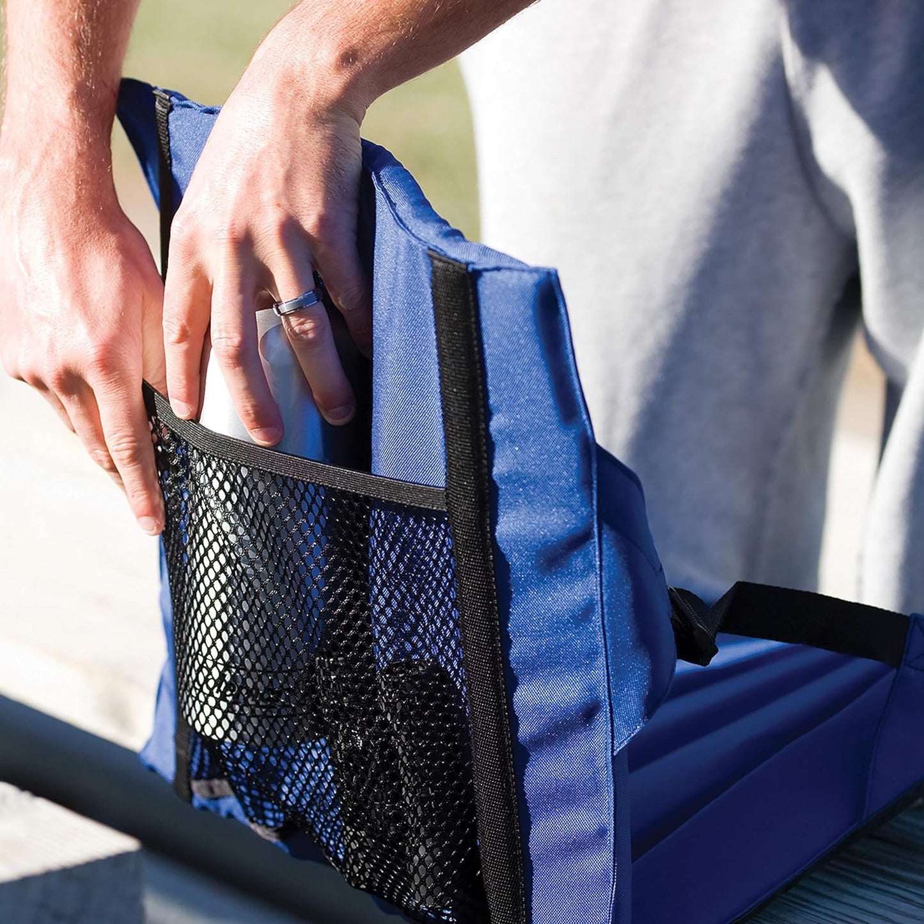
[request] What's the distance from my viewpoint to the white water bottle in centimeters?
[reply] around 84.6 cm
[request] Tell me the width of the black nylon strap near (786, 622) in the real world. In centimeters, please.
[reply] around 2.5 cm
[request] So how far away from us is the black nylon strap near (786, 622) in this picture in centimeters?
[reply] around 89.9 cm
